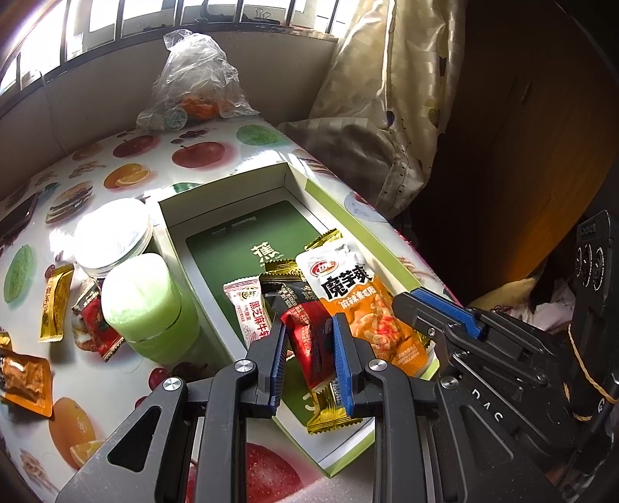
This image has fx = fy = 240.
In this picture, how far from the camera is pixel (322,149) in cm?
55.0 cm

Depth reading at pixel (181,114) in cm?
33.5 cm

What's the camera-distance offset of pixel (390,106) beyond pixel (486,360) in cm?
36.7 cm

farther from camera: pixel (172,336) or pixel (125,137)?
pixel (125,137)

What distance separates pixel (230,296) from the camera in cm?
16.2 cm

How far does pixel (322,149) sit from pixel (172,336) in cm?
55.2 cm

